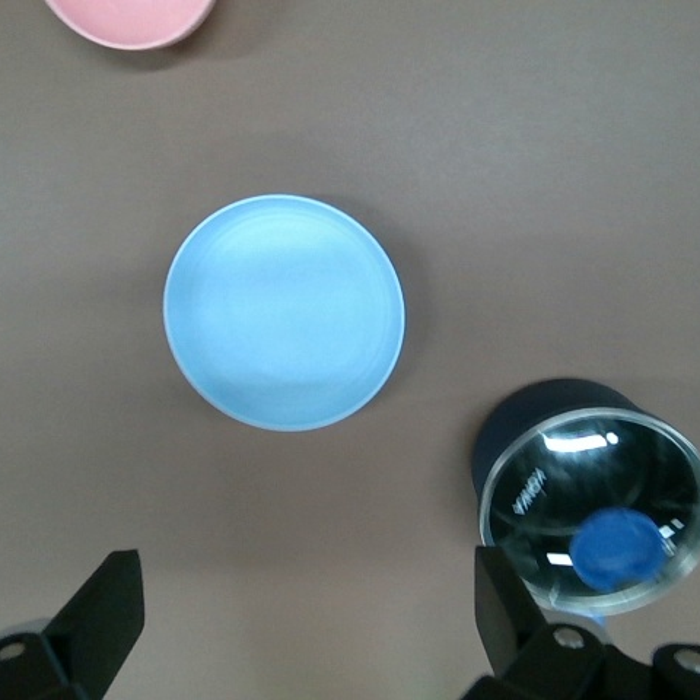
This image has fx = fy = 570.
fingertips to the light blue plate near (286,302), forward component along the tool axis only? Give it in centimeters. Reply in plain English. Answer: Along where the gripper points, the separation between its tips and the light blue plate near (286,302) is 33.0 cm.
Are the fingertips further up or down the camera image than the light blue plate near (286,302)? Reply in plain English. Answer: In the camera image, the fingertips appear further down.
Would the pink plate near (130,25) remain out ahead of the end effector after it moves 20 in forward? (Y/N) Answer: N
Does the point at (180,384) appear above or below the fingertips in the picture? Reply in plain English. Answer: The point at (180,384) appears above the fingertips in the picture.
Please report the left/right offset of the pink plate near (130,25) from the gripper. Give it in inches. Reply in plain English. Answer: To line the gripper up with the pink plate near (130,25), it needs to move 5.9 in left.
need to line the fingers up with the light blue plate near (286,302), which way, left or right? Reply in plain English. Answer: From the hand's current position, the light blue plate near (286,302) is to the left.
